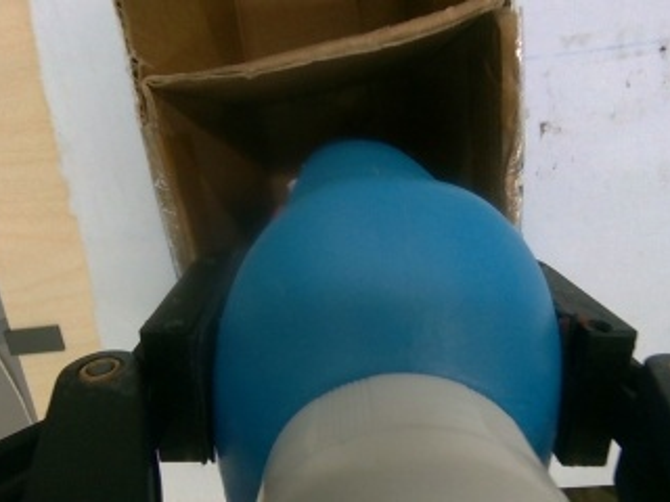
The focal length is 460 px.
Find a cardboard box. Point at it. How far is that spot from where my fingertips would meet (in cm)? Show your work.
Where the fingertips would meet: pixel (359, 282), depth ≈ 11.4 cm
Cardboard box: pixel (256, 47), depth ≈ 27.2 cm
Forward = object depth - fingertip depth = 27.2 - 11.4 = 15.8 cm
Right of the fingertips ≈ -4.8 cm
Down from the fingertips ≈ -13.1 cm
Total distance = sqrt(forward^2 + right^2 + down^2) = sqrt(15.8^2 + (-4.8)^2 + (-13.1)^2) = 21.1 cm
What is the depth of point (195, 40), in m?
0.178
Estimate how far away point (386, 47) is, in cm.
11.8
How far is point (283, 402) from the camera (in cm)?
6.7
